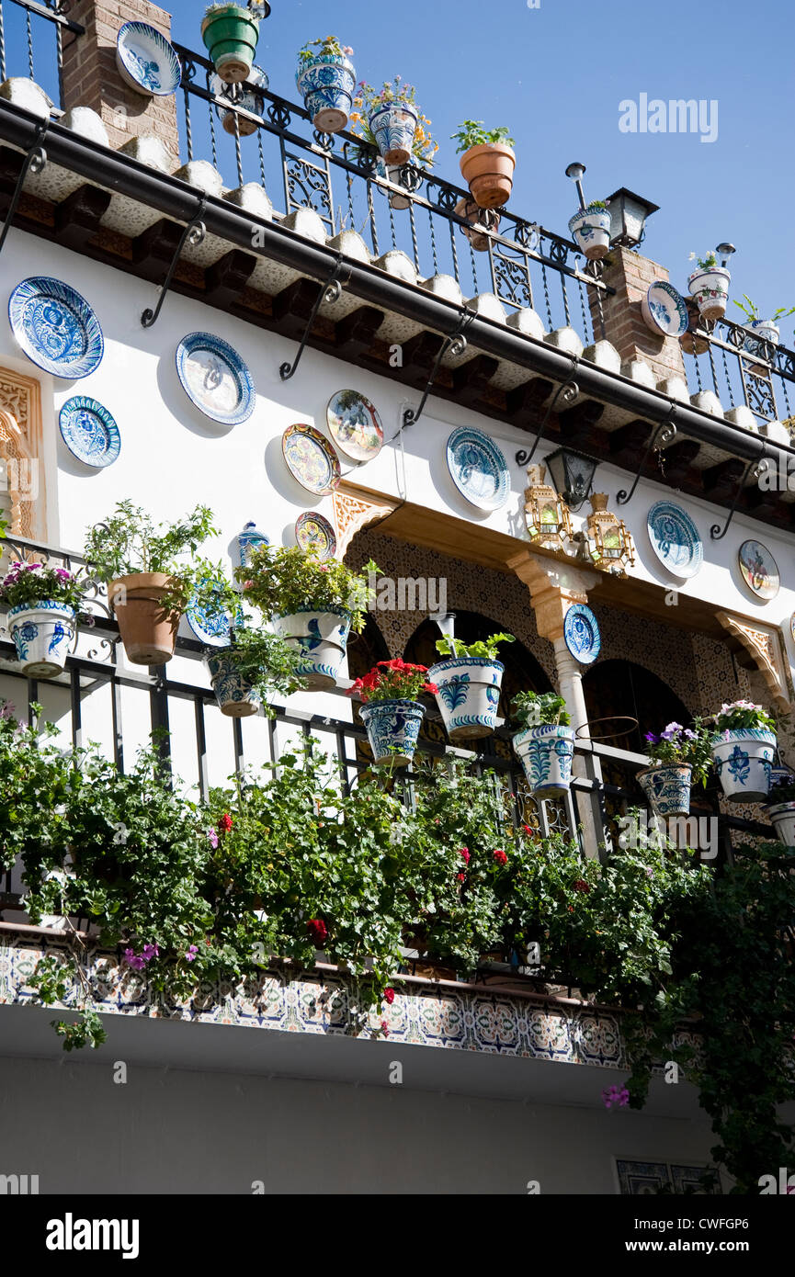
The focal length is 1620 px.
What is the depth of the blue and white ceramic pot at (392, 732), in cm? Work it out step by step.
Edge pixels: (392, 699), (392, 765)
Actual span: about 28.9 cm
Span in pixels = 765 - 699 = 66 px
Distance = focal length * actual span / span in pixels = 1620 * 28.9 / 66 = 709.4 cm
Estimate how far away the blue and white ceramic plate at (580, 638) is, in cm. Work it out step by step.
Edge pixels: (577, 603), (587, 665)
Actual span: about 37.8 cm
Span in pixels = sqrt((587 - 577)^2 + (665 - 603)^2) = 63 px
Distance = focal length * actual span / span in pixels = 1620 * 37.8 / 63 = 972.0 cm
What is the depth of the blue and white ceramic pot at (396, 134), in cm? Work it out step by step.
Edge pixels: (393, 103), (394, 165)
Actual span: about 37.2 cm
Span in pixels = sqrt((394 - 393)^2 + (165 - 103)^2) = 62 px
Distance = focal length * actual span / span in pixels = 1620 * 37.2 / 62 = 972.0 cm
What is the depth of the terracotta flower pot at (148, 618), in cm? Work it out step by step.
Edge pixels: (143, 572), (143, 665)
Actual span: about 37.1 cm
Span in pixels = 665 - 572 = 93 px
Distance = focal length * actual span / span in pixels = 1620 * 37.1 / 93 = 646.3 cm
